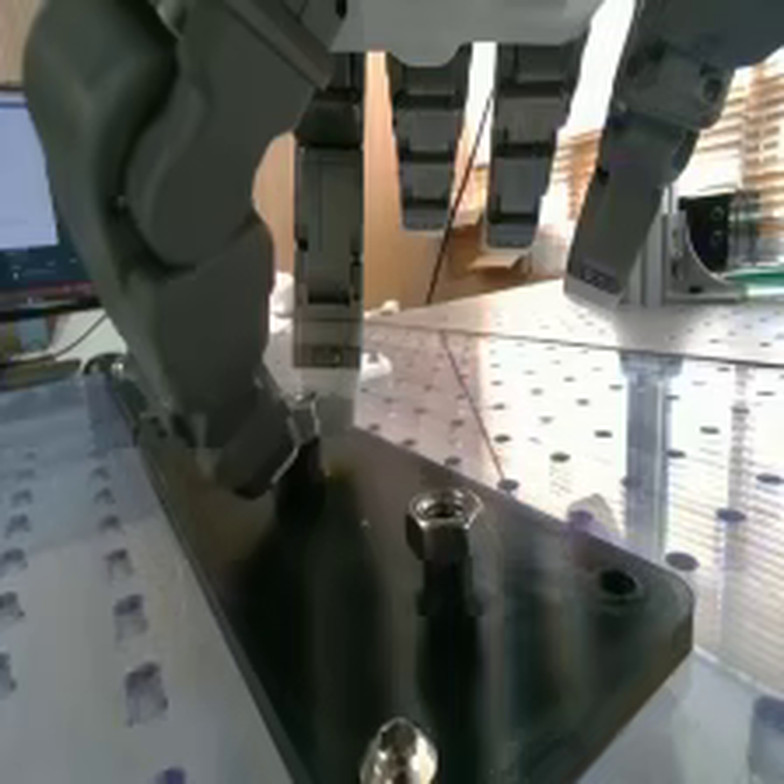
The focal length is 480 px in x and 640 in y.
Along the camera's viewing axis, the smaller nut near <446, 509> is 8.9 cm out.
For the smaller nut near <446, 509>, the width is 1.1 cm.
